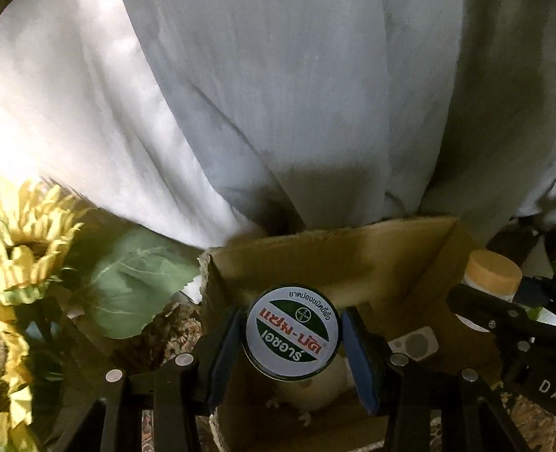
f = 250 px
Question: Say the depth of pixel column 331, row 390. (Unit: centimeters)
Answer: 19.0

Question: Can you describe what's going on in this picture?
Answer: Black gripper fingers are holding a round tin with a green, red and white label above an open cardboard box that has a few pale objects in it. On the right, a small container with a tan lid is next to another black mechanical part. Grey fabric hangs behind the box, and yellow flowers with a large green leaf are on the left.

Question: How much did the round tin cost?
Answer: The photo can't show that.

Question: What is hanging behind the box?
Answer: Grey fabric, like a curtain.

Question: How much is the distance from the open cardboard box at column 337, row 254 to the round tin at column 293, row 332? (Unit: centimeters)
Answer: 10.7

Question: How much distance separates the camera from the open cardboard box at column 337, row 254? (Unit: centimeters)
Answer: 20.1

